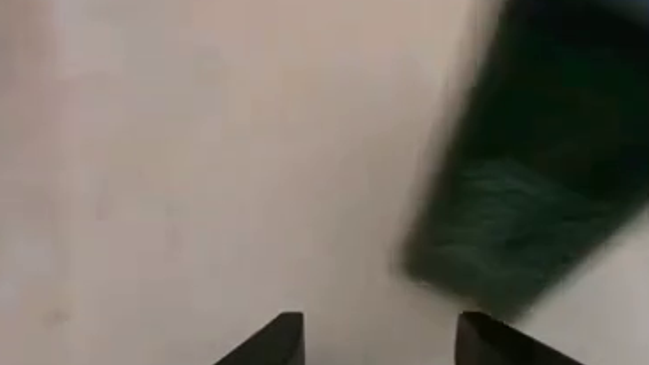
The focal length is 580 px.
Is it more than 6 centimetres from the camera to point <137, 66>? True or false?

True

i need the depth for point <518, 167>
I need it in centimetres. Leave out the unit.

7.5

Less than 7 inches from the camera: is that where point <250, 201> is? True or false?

True

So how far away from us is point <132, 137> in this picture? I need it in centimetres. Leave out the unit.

14.1

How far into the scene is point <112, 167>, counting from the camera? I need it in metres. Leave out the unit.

0.137

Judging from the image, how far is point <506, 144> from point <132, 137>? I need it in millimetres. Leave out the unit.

98

